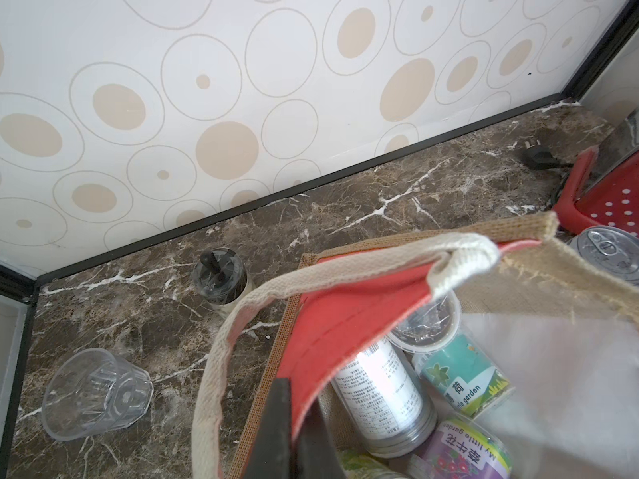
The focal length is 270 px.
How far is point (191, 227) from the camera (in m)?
0.522
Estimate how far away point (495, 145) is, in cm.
52.3
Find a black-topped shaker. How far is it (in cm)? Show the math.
Position in the image: (219, 278)
Opposite edges: (202, 295), (240, 257)
Size in the image = √((240 − 202)² + (295 − 257)²) = 54 px
Physical size ≈ 6.1 cm
Depth = focal length × physical size ÷ size in the image = 270 × 6.1 ÷ 54 = 30.5 cm
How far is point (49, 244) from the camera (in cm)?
46.2
